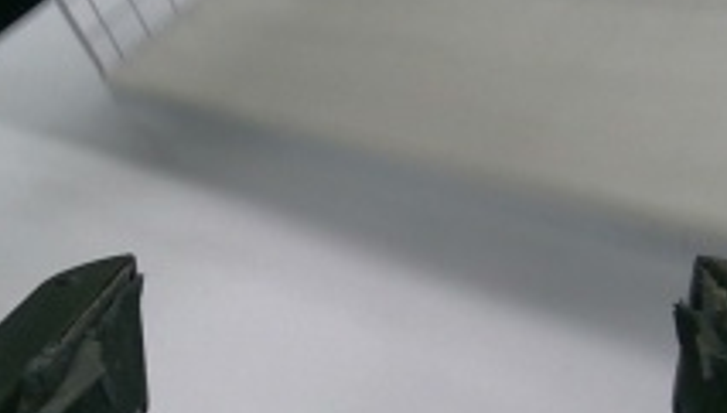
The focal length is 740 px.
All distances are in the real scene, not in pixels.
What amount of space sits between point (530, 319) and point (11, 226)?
0.918 feet

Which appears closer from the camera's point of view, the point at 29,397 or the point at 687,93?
the point at 29,397

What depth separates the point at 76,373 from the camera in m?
0.07

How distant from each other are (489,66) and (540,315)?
0.434 ft

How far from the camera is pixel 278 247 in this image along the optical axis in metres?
0.32

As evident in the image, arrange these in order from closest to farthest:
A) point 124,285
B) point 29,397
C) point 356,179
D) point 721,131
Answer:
point 29,397 → point 124,285 → point 721,131 → point 356,179

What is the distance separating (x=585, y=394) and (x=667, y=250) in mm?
64

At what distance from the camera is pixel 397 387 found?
0.837 ft

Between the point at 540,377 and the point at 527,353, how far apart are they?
0.034 feet

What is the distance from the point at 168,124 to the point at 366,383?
220 millimetres

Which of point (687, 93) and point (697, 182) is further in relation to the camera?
point (687, 93)

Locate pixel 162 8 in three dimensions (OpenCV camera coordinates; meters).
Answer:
(-0.138, -0.135, 0.516)

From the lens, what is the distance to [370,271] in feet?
0.97

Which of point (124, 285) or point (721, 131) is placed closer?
point (124, 285)

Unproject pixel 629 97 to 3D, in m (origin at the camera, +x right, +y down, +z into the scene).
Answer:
(0.107, -0.043, 0.304)

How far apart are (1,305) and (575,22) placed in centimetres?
30.0

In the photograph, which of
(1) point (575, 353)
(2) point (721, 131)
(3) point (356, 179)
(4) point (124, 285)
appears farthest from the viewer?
(3) point (356, 179)

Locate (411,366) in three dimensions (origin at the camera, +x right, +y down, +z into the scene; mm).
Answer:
(17, 57, 260)

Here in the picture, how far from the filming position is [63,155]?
1.393ft

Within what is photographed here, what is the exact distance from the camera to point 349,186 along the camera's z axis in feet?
1.10

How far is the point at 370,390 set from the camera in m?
0.26

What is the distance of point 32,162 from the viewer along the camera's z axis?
1.410 ft

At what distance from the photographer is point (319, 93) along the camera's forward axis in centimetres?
36.9
